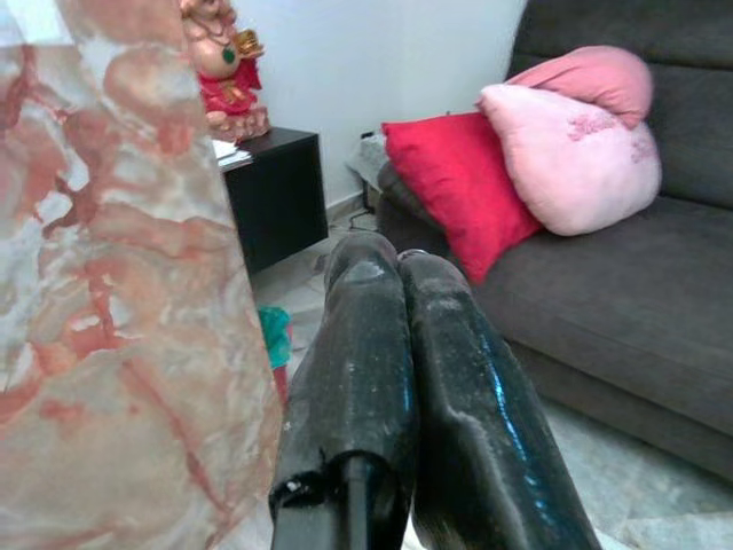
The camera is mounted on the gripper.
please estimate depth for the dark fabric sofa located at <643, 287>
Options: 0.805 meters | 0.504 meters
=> 0.805 meters
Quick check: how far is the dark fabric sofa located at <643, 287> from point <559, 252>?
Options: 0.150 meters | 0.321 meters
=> 0.150 meters
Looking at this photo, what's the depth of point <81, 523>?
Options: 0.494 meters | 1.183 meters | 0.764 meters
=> 0.494 meters
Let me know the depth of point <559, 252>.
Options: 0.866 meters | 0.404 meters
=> 0.866 meters
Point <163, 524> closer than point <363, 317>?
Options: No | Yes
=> No
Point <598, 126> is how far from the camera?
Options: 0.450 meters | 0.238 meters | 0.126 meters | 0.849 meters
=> 0.849 meters
